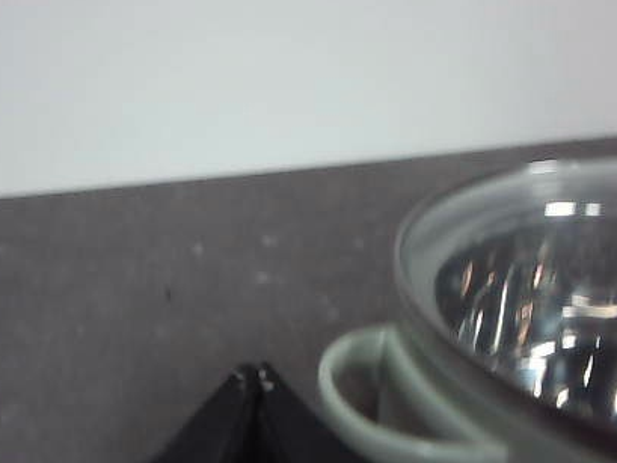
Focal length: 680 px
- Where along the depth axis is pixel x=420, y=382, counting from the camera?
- Approximately 23.2 centimetres.
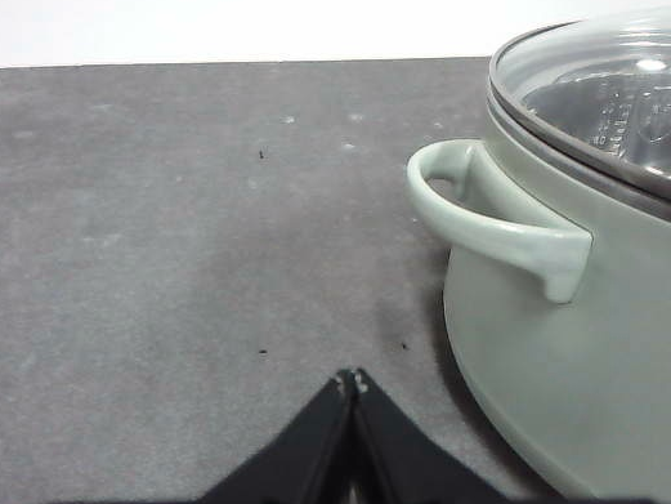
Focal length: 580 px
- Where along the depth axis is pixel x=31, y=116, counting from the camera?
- Approximately 57.9 centimetres.
